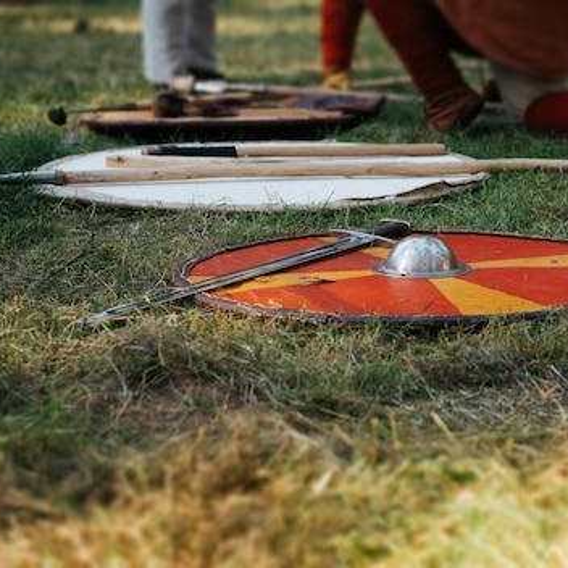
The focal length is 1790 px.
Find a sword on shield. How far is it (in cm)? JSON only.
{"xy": [263, 268], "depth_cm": 300.6}
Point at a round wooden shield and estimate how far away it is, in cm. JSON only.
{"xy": [431, 300], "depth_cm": 285.8}
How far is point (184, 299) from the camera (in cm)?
290.8
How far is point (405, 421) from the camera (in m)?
2.48
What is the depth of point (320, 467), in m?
2.32
